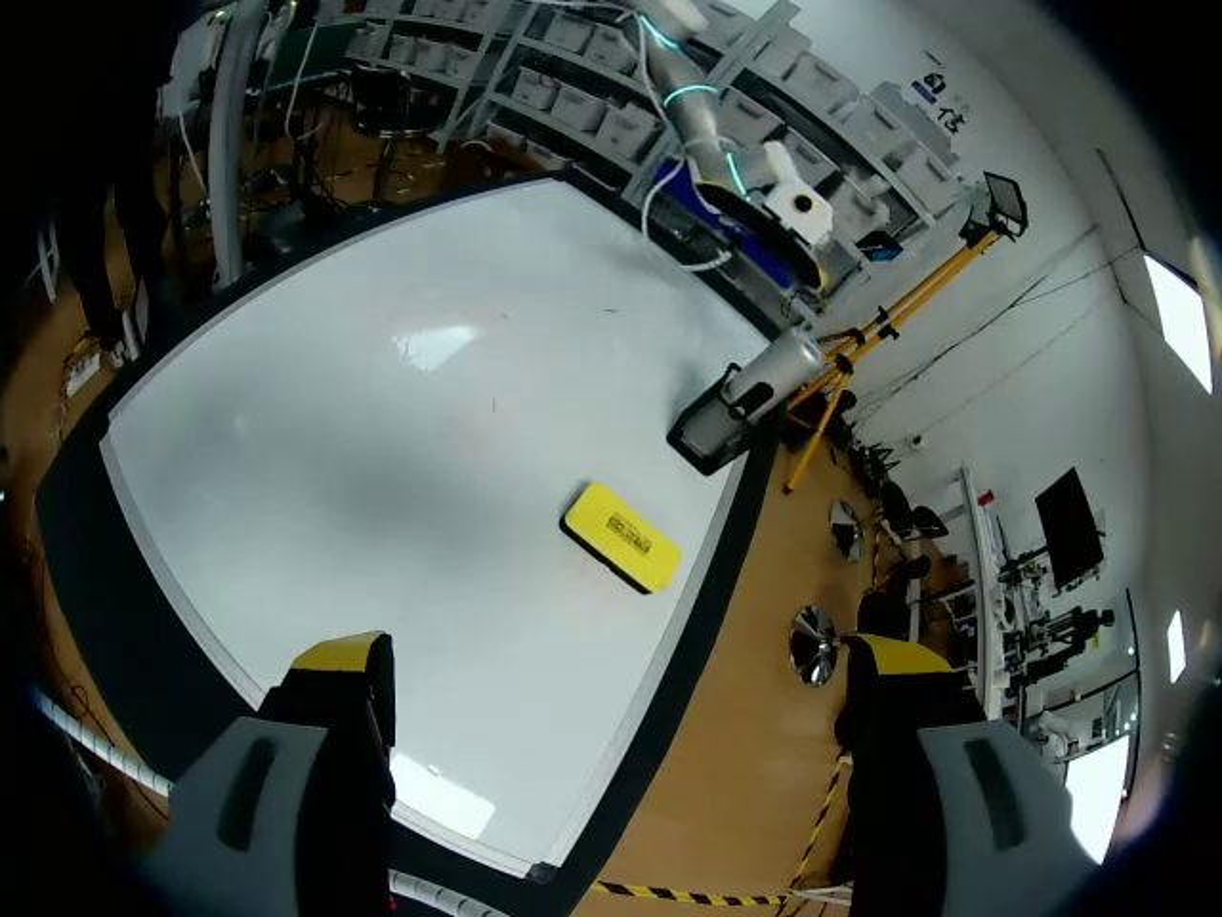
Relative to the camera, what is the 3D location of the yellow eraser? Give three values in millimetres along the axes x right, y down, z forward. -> (-18, 45, 346)
